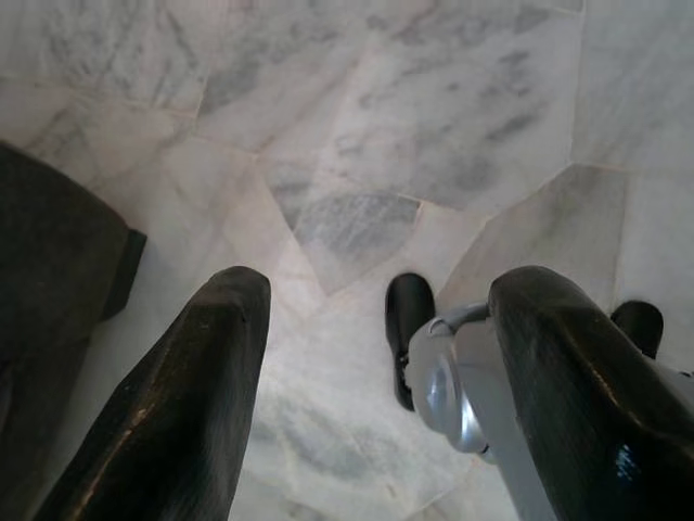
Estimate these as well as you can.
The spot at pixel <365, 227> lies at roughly 632 mm from the camera.
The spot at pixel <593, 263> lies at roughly 610 mm from the camera.
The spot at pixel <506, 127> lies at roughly 615 mm from the camera.
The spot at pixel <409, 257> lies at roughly 628 mm from the camera.
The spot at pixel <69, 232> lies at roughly 436 mm from the camera.
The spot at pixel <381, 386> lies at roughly 631 mm from the camera.
